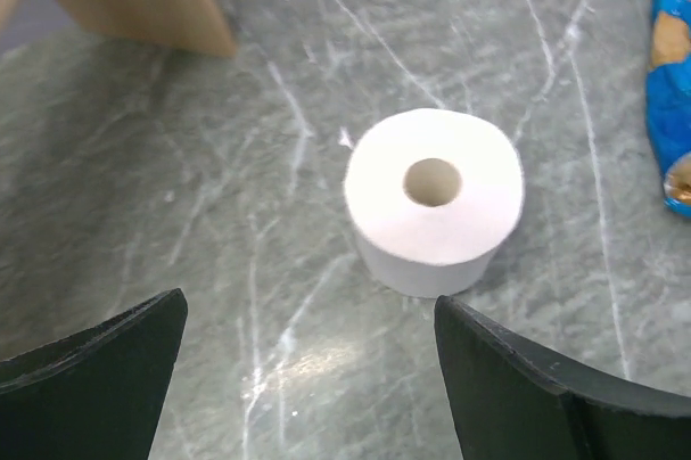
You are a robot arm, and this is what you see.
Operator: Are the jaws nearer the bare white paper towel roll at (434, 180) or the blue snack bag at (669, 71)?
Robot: The nearer one: the bare white paper towel roll.
